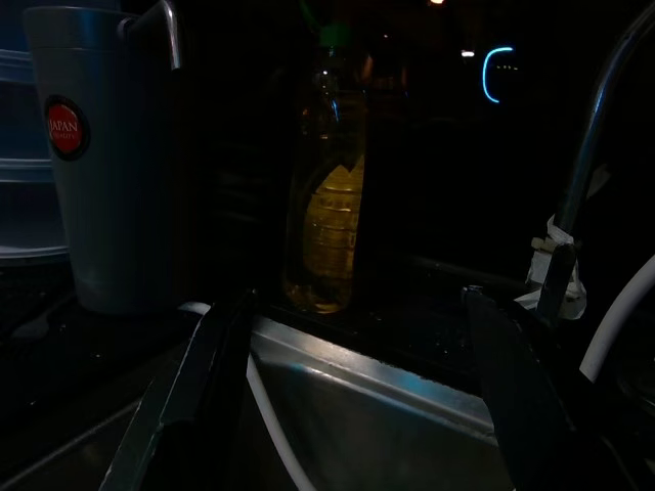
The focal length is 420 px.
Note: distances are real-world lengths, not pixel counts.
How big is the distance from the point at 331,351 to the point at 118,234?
0.675 feet

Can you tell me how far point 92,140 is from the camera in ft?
1.019

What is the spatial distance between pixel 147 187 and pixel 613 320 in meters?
0.349

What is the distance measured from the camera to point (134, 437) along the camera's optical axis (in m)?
0.062

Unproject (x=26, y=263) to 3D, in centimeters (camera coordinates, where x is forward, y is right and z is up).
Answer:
(43.8, -32.5, -2.9)

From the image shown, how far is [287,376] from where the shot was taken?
1.189ft

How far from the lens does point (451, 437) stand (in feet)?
1.035

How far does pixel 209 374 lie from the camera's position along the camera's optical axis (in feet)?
0.237

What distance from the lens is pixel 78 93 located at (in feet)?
0.994

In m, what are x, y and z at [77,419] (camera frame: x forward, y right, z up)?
(0.277, -0.171, -0.125)

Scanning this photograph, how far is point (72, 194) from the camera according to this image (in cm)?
33.1

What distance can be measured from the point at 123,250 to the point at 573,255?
0.341 metres

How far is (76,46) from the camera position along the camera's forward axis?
29.6 centimetres

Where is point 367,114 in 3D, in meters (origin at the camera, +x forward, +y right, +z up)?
(0.390, 0.037, 0.116)

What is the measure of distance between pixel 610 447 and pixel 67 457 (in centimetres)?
31.6

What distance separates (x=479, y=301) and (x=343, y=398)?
277mm

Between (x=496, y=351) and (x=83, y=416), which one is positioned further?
(x=83, y=416)

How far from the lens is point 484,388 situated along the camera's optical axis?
9.6 cm

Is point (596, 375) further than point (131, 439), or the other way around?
point (596, 375)

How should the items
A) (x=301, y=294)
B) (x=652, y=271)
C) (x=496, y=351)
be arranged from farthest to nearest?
(x=301, y=294) > (x=652, y=271) > (x=496, y=351)

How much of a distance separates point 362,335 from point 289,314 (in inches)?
3.06

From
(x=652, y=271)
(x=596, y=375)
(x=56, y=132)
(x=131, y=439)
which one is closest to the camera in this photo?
(x=131, y=439)

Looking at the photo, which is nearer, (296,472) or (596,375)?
(596,375)
